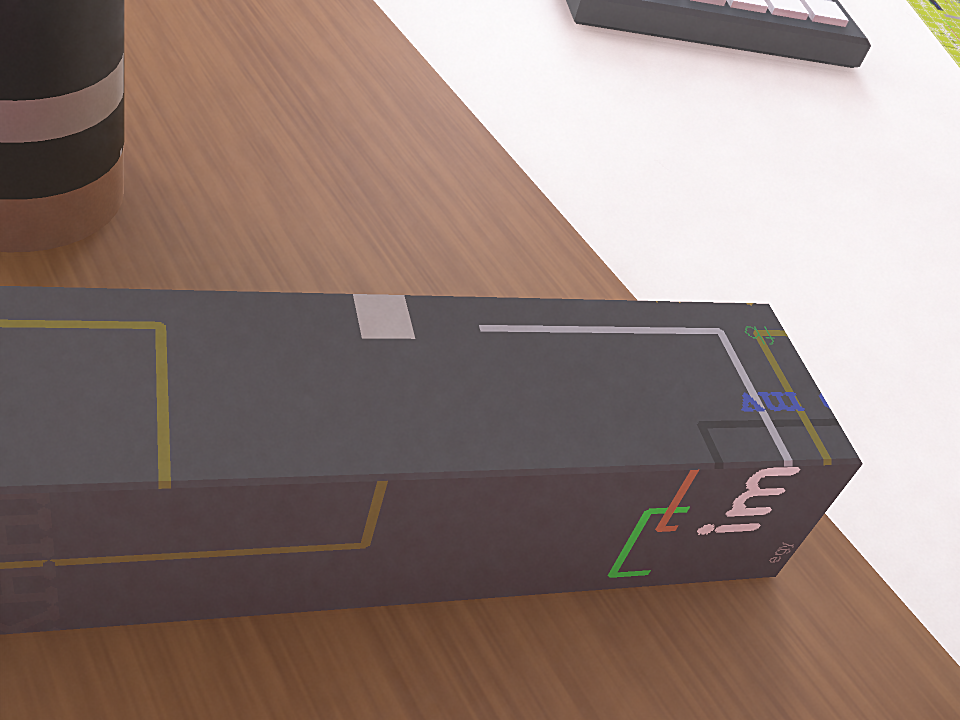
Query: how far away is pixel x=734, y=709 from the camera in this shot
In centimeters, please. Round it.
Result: approximately 20 cm
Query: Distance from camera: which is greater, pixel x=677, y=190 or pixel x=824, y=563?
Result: pixel x=677, y=190
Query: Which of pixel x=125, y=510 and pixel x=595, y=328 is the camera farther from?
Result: pixel x=595, y=328
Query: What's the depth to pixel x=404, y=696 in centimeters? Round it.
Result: approximately 18 cm
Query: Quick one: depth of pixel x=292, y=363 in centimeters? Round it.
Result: approximately 18 cm
